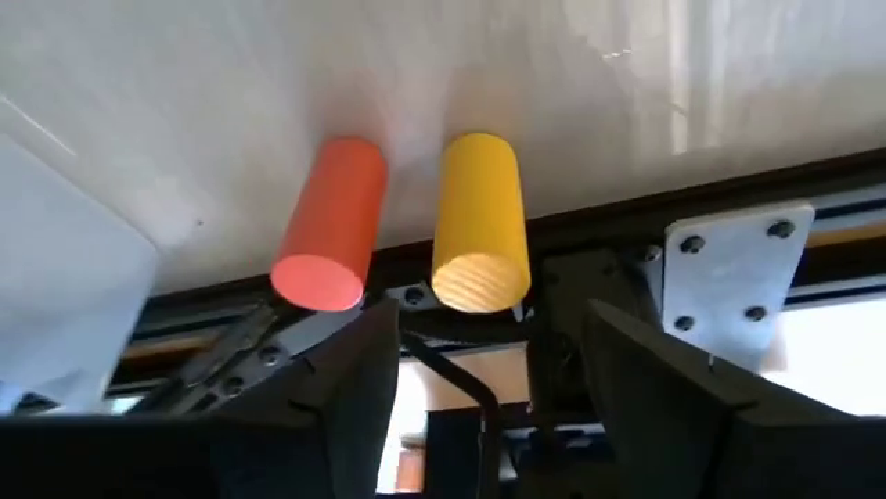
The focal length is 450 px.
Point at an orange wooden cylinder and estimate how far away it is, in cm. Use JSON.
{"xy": [332, 225], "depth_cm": 14.3}
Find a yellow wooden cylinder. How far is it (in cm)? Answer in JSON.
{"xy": [479, 218], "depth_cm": 13.7}
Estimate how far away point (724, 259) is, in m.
0.18
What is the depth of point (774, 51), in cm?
14.0
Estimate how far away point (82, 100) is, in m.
0.17
